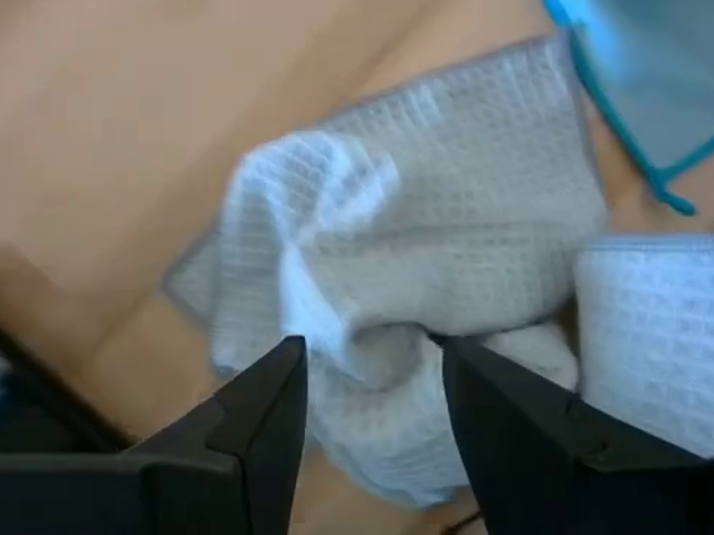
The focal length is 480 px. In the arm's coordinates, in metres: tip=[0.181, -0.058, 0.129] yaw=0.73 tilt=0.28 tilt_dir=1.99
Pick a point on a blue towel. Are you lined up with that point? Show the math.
Blue towel: pixel (690, 64)
Going straight down, the gripper lands at: (342, 306)
Error right in the picture ~ 0.188 m
Error up in the picture ~ 0.117 m
Picture right, in the arm's axes = (cos(yaw), sin(yaw)) = (cos(0.73), sin(0.73)) = (0.745, 0.667)
Picture up, in the arm's axes = (-sin(yaw), cos(yaw)) = (-0.667, 0.745)
Move = error right * picture right + error up * picture up = 0.188 * (0.745, 0.667) + 0.117 * (-0.667, 0.745) = (0.062, 0.213) m
New position = tip + move = (0.181, -0.058) + (0.062, 0.213) = (0.243, 0.155) m
Distance to move = sqrt(0.062**2 + 0.213**2) = 0.222 m
Lined up (within 0.02 m)? 0.222 >= 0.02, so no
